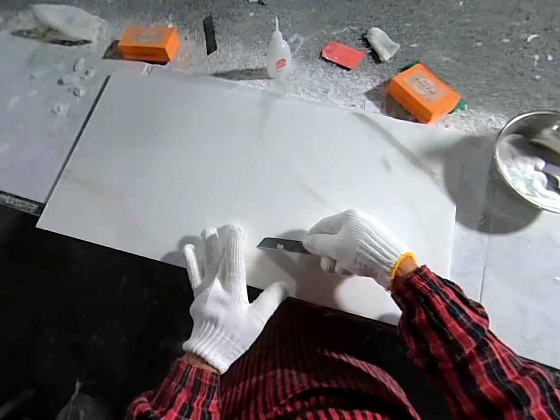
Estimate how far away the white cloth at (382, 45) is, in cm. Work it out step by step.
Opposite edges: (367, 30), (394, 55)
Actual size ≈ 6.6 cm
Size in pixels = √((394 − 367)² + (55 − 30)²) = 37 px
Focal length ≈ 280 px
Distance = focal length × actual size ÷ size in pixels = 280 × 6.6 ÷ 37 = 49.9 cm
